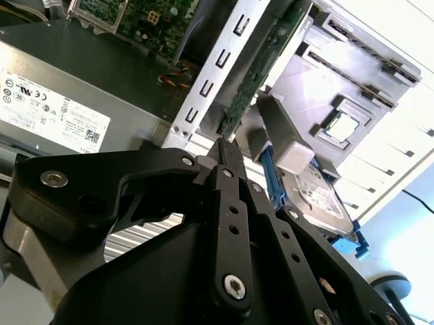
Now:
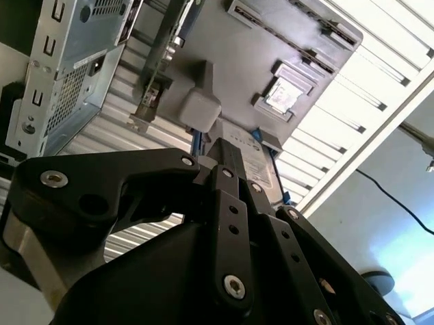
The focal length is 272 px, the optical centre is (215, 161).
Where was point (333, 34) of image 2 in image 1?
[396, 74]
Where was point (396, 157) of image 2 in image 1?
hidden
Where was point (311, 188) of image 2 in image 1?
[357, 207]
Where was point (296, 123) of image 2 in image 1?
[350, 150]
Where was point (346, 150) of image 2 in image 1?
[393, 172]
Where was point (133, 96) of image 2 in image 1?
[201, 127]
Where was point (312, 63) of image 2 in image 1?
[374, 99]
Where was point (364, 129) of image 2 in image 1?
[412, 153]
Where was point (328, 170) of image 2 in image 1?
[375, 190]
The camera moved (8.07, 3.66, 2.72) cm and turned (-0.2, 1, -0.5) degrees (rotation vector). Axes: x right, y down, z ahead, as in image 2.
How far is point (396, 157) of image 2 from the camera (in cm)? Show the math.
In image 1: hidden, so can't triangulate
Depth by eye ≈ 136.0 cm
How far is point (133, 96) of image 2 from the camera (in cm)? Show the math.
In image 1: (201, 127)
Lens distortion: small
Corrected for the turn = (201, 127) rotated by (0.2, -1, 0.5) degrees = (197, 126)
Disparity in x = 197 - 133 = 64 px
Pixels from centre = 197 - 215 = -18 px
Depth = (focal length * move right - pixels from centre * move ahead) / disparity = (272 * 8.07 - (-18) * 2.72) / 64 = (2195.04 - (-48.96)) / 64 = 2244 / 64 = 35.1 cm
